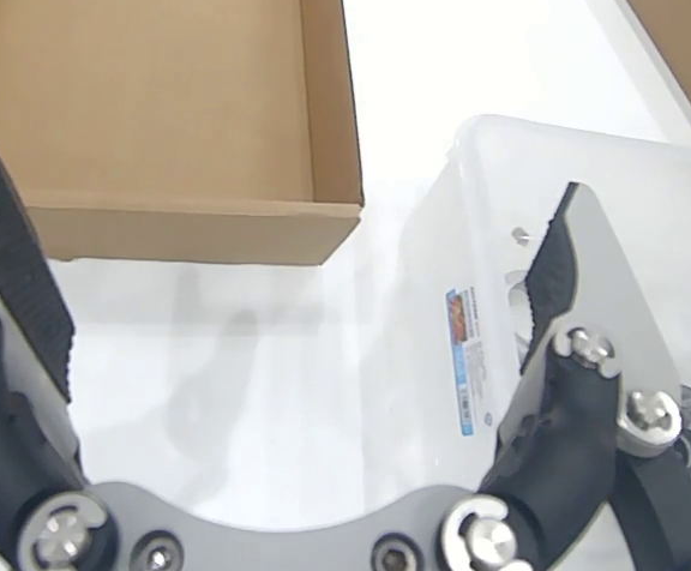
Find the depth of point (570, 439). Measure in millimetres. 81 mm
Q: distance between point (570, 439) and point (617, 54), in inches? 18.5 in
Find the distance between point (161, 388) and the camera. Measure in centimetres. 27.9 cm
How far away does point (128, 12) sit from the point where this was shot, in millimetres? 331 mm
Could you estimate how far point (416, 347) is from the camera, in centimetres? 32.7 cm
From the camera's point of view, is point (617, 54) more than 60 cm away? No
